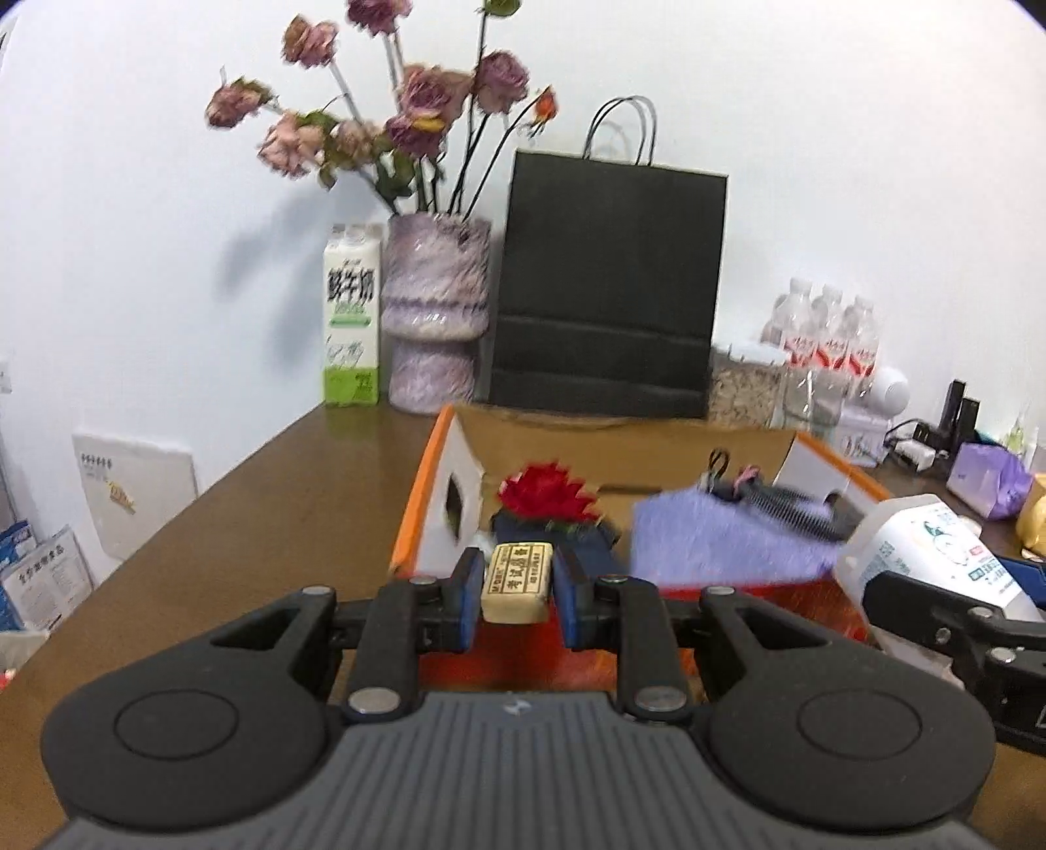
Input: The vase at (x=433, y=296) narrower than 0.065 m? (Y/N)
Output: N
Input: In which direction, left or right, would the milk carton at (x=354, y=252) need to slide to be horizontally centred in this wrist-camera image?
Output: right
